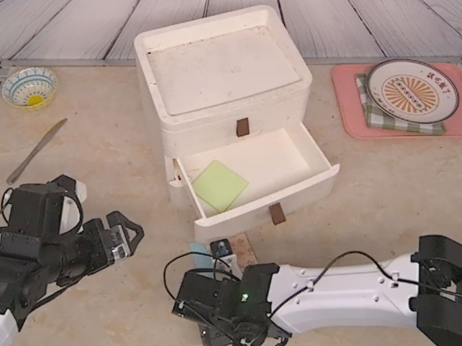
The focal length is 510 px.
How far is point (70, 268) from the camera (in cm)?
67.1
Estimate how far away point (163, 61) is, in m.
0.91
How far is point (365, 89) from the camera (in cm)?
115.2
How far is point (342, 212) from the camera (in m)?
0.98
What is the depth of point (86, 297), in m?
0.88
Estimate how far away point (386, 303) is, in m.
0.48
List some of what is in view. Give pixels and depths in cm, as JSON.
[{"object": "green checkered cloth", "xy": [375, 118], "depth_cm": 110.4}, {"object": "yellow blue patterned bowl", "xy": [28, 88], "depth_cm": 117.0}, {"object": "orange patterned plate", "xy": [416, 91], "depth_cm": 116.0}]
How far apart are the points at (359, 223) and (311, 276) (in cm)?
43.8
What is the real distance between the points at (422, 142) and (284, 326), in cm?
64.9
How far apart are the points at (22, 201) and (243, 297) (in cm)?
28.8
